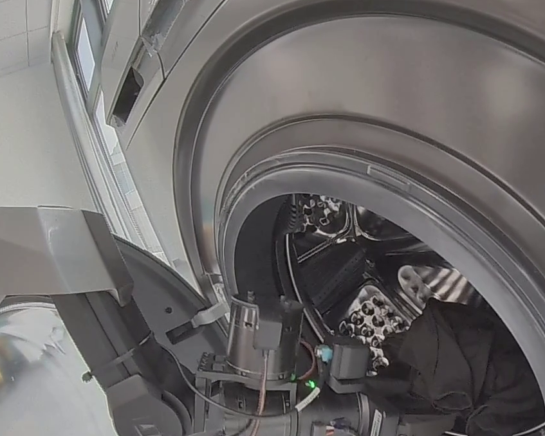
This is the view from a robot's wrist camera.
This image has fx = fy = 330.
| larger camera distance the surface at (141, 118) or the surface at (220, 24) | the surface at (141, 118) |
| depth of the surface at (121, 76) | 312 mm |
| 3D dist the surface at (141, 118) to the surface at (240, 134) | 159 mm |
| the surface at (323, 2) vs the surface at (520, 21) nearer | the surface at (520, 21) |
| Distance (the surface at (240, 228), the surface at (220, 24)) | 139 mm |
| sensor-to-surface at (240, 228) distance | 258 mm |
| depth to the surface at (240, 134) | 219 mm |
